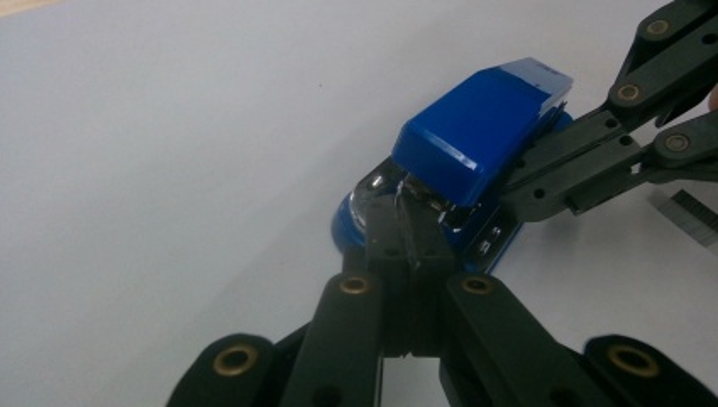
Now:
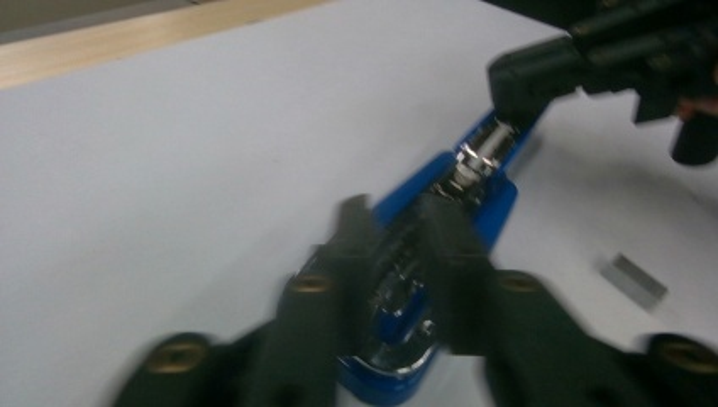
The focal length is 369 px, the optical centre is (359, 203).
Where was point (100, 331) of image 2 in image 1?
[162, 237]
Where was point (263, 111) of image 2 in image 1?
[305, 35]
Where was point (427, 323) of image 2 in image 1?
[484, 243]
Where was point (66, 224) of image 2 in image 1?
[120, 138]
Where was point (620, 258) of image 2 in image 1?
[682, 195]
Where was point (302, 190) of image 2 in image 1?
[348, 115]
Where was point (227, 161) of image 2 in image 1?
[272, 84]
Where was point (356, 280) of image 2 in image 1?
on the gripper
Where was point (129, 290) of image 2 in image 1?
[185, 202]
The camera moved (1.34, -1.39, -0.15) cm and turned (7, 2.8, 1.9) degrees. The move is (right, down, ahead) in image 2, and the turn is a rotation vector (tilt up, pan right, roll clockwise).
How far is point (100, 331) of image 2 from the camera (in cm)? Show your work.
Same point in image 1: (162, 237)
Lens distortion: small
With the camera's turn undone = (162, 237) rotated by (-7, -2.8, -1.9) degrees = (136, 292)
Shift in y = 292 - 331 = -39 px
Pixels from centre = 292 - 203 = 89 px
Depth = (focal length * move down - pixels from centre * move ahead) / shift = (369 * (-1.39) - 89 * (-0.15)) / (-39) = (-512.91 - (-13.35)) / (-39) = -499.56 / (-39) = 12.8 cm
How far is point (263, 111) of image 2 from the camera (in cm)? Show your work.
Same point in image 1: (305, 35)
Lens distortion: small
With the camera's turn undone = (305, 35) rotated by (-7, -2.8, -1.9) degrees = (285, 88)
Shift in y = 88 - 111 = -23 px
Pixels from centre = 88 - 203 = -115 px
Depth = (focal length * move down - pixels from centre * move ahead) / shift = (369 * (-1.39) - (-115) * (-0.15)) / (-23) = (-512.91 - 17.25) / (-23) = -530.16 / (-23) = 23.1 cm
